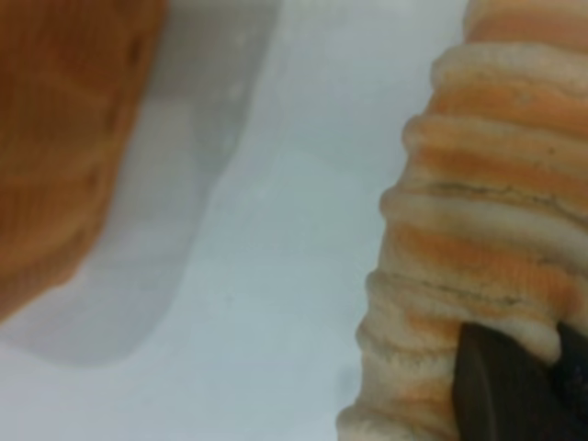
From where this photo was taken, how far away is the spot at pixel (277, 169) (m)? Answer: 0.173 metres.
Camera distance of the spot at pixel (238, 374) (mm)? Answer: 181 millimetres.
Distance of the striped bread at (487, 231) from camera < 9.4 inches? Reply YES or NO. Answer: YES.
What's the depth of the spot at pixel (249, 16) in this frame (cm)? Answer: 17.2 centimetres.
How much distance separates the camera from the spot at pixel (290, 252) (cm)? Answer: 17.4 centimetres.
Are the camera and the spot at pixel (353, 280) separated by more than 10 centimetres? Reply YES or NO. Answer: YES.
